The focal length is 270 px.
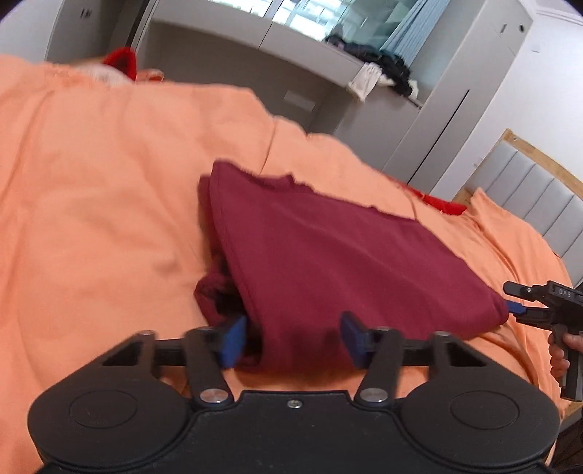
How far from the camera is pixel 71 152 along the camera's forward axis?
0.168 m

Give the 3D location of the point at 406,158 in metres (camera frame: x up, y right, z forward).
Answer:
(0.724, 0.858, 1.905)

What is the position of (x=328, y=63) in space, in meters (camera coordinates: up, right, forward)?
(1.164, 0.207, 1.393)

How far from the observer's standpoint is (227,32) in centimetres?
117.8

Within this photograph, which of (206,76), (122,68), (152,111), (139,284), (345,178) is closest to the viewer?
(139,284)

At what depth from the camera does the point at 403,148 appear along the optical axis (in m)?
1.846

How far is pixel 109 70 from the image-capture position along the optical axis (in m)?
0.476

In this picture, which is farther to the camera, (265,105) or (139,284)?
(265,105)

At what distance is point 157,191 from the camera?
0.198 meters

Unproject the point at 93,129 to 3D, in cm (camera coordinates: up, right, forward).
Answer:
(12.4, -20.5, 20.1)

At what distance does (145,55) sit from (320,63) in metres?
1.123

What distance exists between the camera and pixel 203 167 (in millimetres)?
288

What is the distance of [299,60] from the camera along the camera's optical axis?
4.473ft

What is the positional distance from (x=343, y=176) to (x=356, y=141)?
1.498 meters

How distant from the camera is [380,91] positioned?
1.530m

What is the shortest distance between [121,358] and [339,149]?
569mm

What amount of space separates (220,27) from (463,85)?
5.805ft

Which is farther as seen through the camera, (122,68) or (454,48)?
(454,48)

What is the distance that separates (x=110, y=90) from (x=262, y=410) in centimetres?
51.6

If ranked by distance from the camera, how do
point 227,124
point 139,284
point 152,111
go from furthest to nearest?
point 227,124 > point 152,111 > point 139,284

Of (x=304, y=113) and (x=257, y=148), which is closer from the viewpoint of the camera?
(x=257, y=148)

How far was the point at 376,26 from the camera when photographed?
195.9 centimetres

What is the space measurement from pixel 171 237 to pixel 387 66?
1858 millimetres
